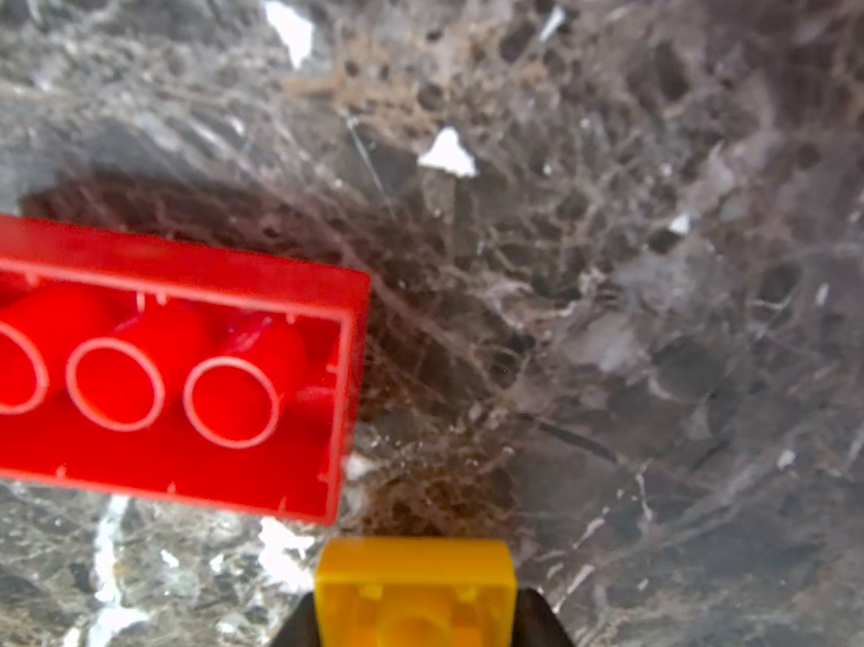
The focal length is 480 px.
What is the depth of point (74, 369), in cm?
6.6
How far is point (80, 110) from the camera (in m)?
0.07
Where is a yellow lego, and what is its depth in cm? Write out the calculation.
Location: (415, 598)
Edge pixels: (322, 646), (509, 646)
Size in the image = 509 - 322 = 187 px
Real size ≈ 3.1 cm
Distance from the camera = focal length · real size / size in the image = 480 · 3.1 / 187 = 8.0 cm
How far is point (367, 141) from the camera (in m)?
0.07
